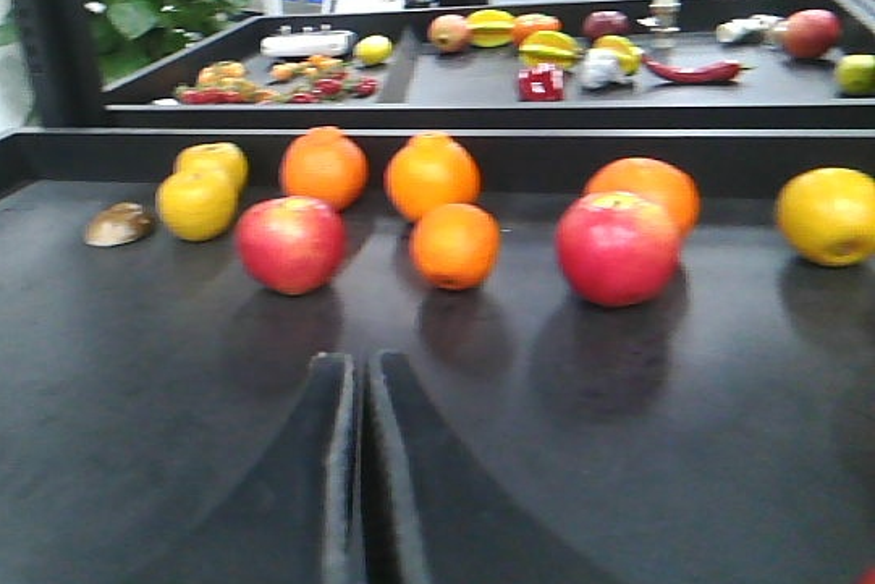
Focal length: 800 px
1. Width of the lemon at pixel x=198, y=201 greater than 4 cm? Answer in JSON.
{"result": true}
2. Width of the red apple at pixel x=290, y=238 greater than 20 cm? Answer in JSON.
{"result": false}
